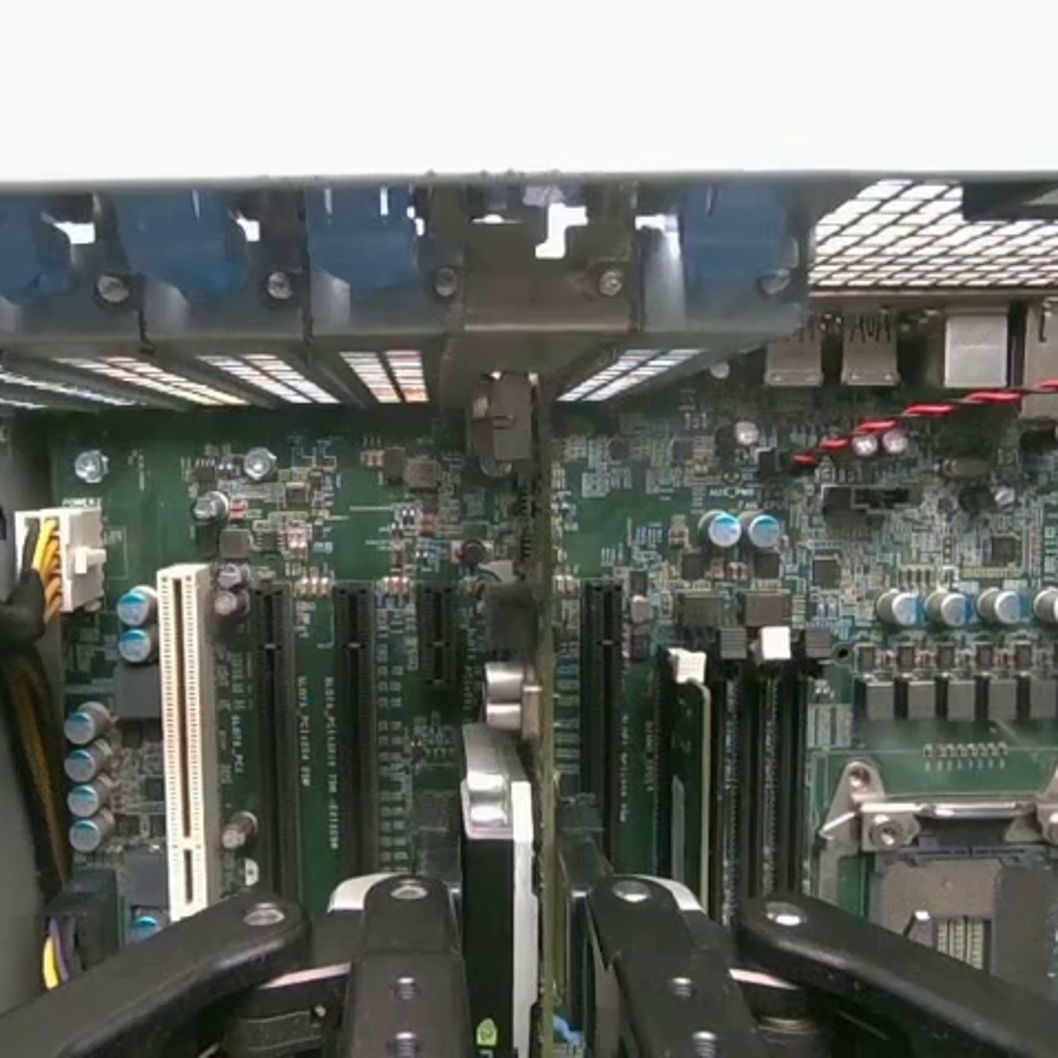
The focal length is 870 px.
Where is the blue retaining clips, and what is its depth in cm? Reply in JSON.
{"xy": [193, 240], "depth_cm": 9.4}
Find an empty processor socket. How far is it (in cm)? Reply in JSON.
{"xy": [959, 859], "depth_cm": 22.4}
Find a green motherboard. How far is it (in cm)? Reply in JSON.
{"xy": [328, 572], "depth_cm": 21.9}
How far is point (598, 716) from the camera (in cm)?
21.7
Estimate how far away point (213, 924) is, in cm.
9.9
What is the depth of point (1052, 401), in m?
0.189
